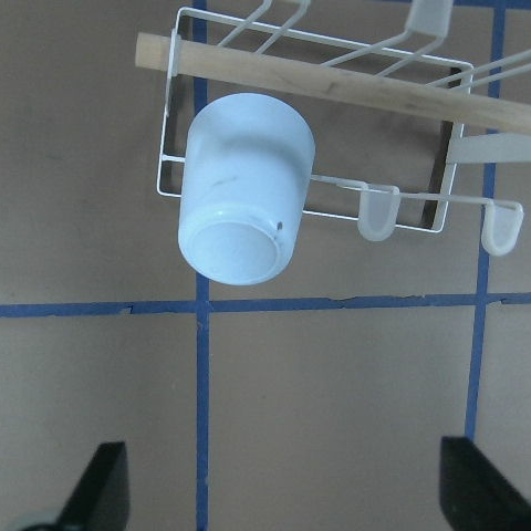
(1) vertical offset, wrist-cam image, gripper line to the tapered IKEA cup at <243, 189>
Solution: up 0.087 meters
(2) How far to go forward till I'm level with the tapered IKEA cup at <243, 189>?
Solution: approx. 0.091 meters
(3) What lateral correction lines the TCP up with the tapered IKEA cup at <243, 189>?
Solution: left 0.012 meters
